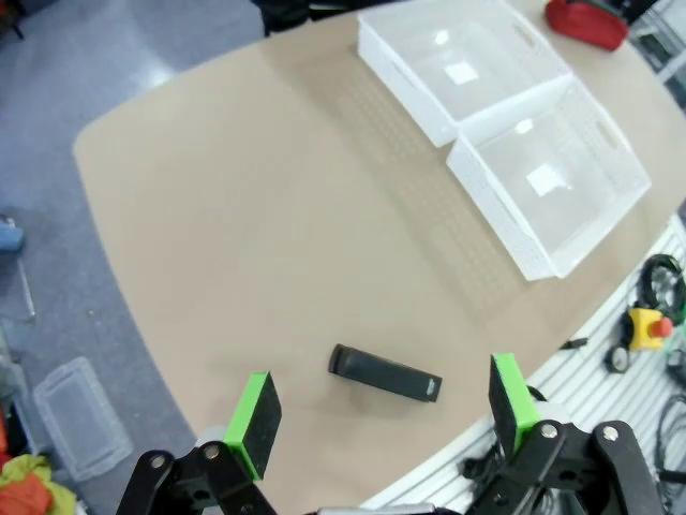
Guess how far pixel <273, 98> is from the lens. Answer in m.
0.49
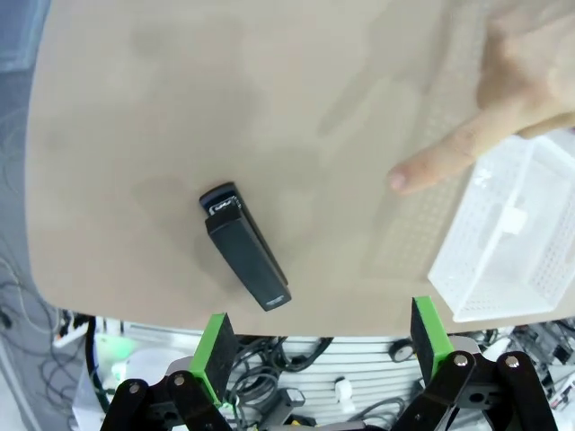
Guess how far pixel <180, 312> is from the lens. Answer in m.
0.31
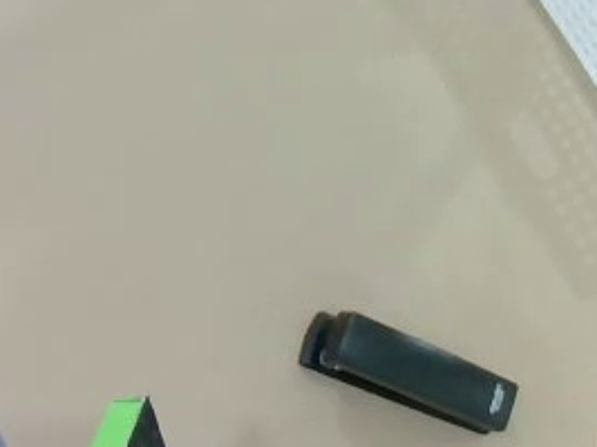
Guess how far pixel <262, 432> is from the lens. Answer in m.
0.44
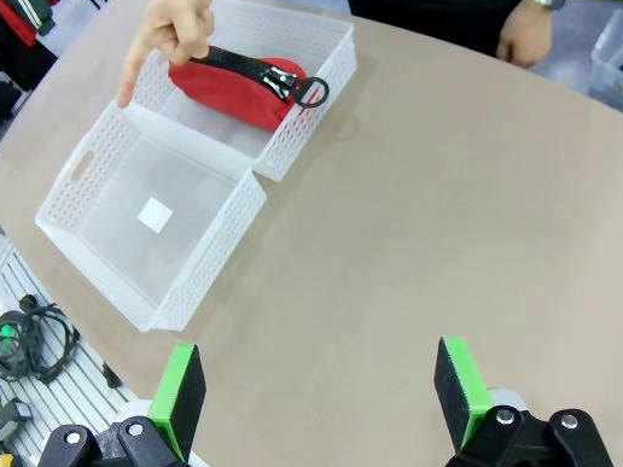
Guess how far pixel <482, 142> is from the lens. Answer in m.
0.47
